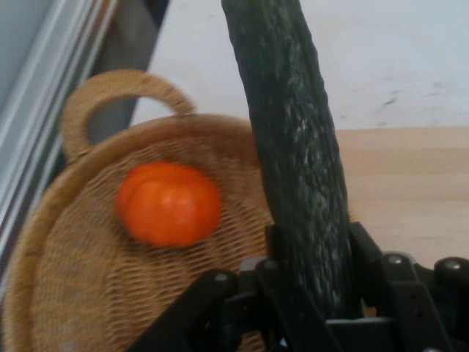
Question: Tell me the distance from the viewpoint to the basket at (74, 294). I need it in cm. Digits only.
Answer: 35.8

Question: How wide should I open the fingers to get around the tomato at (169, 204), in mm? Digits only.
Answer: 81

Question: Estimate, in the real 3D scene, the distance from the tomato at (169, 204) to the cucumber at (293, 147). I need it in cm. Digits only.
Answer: 17.4

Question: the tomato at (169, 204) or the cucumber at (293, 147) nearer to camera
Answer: cucumber

